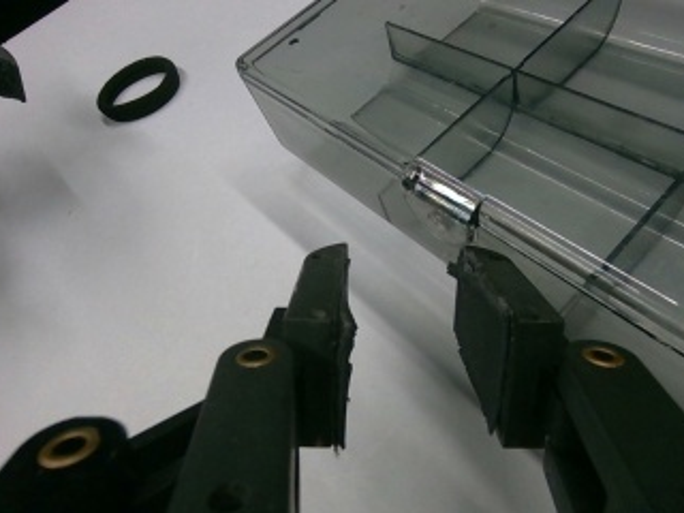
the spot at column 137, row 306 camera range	17.4 centimeters
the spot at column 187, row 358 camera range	15.5 centimeters
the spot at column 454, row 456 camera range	11.4 centimeters
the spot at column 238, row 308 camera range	15.9 centimeters
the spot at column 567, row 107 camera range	13.8 centimeters
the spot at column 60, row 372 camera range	16.8 centimeters
